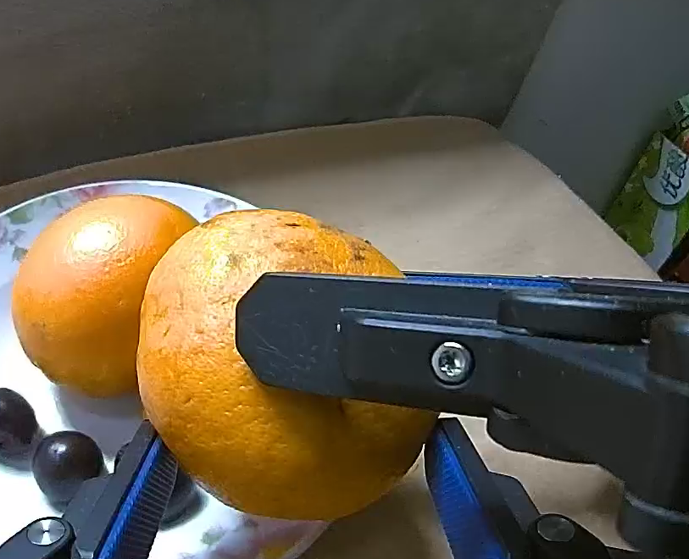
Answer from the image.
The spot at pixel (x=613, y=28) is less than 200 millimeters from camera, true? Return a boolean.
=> false
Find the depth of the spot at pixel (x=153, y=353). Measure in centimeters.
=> 9.9 centimeters
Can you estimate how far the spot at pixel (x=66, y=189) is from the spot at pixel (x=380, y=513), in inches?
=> 7.3 inches
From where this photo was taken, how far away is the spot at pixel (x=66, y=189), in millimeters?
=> 204 millimeters
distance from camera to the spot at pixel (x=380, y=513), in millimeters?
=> 169 millimeters
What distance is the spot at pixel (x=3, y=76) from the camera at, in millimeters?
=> 175 millimeters
